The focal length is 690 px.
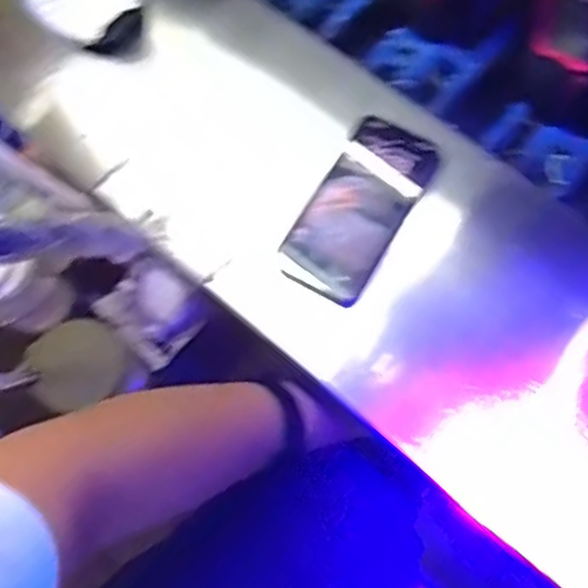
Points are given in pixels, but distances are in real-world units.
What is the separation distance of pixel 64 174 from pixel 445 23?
0.391 m

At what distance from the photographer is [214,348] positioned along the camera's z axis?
0.633 meters

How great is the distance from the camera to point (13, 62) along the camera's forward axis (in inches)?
28.22

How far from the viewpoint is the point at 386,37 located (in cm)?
67.4

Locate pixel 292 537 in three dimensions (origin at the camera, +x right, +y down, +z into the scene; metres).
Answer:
(0.004, 0.236, 0.685)

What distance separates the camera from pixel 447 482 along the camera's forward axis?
2.276ft

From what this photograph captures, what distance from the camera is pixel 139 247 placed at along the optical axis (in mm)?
585

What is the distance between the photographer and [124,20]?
2.145ft

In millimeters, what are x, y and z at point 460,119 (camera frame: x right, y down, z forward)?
(163, -168, 635)

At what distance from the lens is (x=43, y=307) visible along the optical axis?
2.313ft

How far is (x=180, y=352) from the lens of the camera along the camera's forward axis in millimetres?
615

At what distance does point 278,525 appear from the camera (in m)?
0.688

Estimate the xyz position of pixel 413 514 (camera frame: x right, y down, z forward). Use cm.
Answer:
(12.5, 21.9, 68.5)
